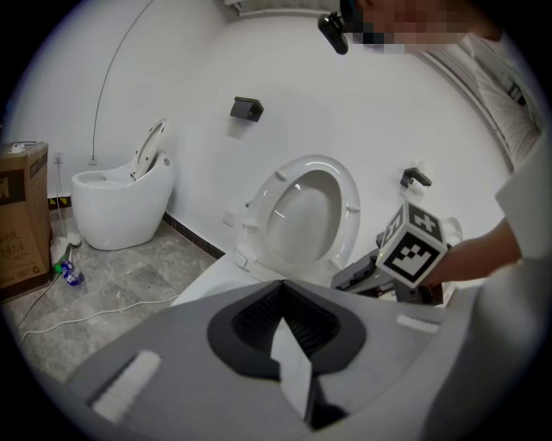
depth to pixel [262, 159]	74.4 cm.
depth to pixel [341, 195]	38.6 cm.
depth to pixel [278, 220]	44.9 cm.
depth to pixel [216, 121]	75.8 cm.
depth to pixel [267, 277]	37.9 cm.
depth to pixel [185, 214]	93.6 cm.
